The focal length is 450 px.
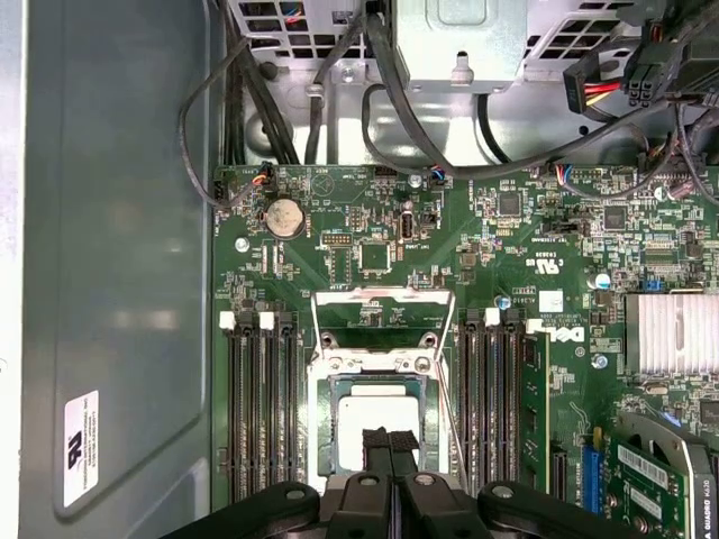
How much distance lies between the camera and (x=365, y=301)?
239 millimetres

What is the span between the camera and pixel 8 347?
98 mm

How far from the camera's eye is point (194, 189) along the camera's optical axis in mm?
224

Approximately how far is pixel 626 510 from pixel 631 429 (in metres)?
0.038

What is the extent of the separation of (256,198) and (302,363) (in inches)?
3.69

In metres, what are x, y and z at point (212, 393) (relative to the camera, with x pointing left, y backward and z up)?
(0.080, -0.241, -0.064)

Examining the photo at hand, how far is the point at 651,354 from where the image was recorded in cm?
23.0

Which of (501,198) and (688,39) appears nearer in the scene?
(688,39)

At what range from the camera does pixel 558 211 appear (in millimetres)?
243

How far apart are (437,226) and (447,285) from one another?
0.033m

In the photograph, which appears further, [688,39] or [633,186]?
[633,186]

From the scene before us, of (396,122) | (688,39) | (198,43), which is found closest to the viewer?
(688,39)

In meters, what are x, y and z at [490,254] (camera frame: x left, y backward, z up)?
(-0.071, -0.242, 0.012)

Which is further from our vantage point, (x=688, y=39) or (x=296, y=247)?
(x=296, y=247)

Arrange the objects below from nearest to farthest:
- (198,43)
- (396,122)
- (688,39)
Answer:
(688,39), (198,43), (396,122)

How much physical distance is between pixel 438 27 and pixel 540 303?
150 mm

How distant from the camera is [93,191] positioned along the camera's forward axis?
5.44 inches

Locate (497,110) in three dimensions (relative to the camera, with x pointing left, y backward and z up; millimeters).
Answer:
(-80, -258, 96)

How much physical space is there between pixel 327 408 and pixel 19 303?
0.165 m

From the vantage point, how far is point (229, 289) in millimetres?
243

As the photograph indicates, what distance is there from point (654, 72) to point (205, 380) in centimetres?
23.9

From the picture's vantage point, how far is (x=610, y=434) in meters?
0.218

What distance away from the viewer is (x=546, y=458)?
0.207m
